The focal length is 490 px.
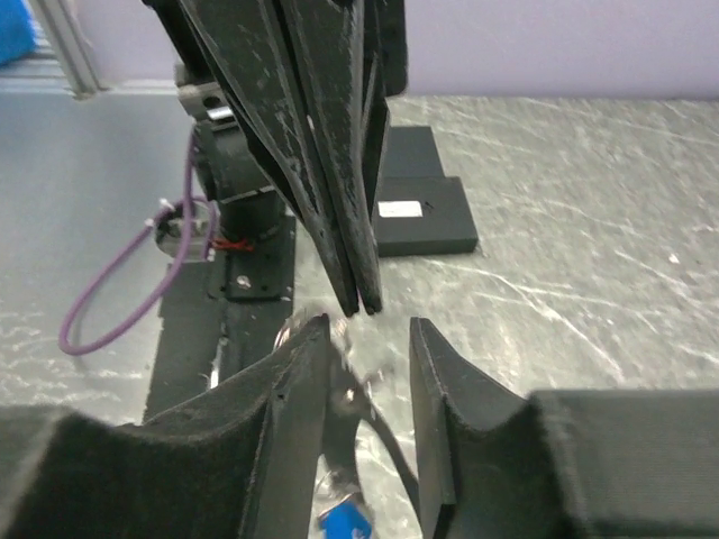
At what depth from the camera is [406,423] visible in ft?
1.369

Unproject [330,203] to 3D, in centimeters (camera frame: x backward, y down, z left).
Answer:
(-12.5, -1.7, 0.7)

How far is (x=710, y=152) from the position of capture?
2.179 feet

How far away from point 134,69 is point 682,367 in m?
0.776

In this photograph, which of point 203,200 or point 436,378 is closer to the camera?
point 436,378

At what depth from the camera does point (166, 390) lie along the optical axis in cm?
42.7

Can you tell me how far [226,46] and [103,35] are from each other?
0.682m

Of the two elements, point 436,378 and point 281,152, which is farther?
point 281,152

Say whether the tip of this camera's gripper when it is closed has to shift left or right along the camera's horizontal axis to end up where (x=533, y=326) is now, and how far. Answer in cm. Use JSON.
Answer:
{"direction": "right", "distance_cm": 17.1}

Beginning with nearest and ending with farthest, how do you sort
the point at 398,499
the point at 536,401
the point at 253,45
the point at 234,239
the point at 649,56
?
the point at 536,401 → the point at 253,45 → the point at 398,499 → the point at 234,239 → the point at 649,56

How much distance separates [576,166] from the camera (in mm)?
633

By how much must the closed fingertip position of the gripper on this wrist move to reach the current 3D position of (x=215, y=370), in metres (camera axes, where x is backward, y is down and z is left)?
(-0.291, 0.071, 0.131)

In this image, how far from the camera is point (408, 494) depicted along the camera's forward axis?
38.2cm

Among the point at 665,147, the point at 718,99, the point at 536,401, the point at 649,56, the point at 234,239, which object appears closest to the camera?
the point at 536,401

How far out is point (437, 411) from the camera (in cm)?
7.7

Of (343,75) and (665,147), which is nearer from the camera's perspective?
(343,75)

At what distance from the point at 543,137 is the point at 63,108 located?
0.655 metres

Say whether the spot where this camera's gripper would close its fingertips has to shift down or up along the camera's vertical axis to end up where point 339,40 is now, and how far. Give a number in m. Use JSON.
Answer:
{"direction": "up", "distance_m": 0.071}

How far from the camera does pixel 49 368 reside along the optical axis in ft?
1.443

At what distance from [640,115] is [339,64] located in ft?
2.504

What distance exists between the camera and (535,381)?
443 mm

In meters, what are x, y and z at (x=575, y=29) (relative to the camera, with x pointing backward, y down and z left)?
(-0.679, -0.346, -0.312)

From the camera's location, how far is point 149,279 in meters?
0.501

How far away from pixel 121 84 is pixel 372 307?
71.8 centimetres

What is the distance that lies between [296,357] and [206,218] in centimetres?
47.2

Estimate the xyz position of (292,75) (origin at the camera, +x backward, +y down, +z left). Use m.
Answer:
(-0.116, -0.046, 0.016)

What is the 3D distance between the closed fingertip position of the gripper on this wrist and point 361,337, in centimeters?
32.4
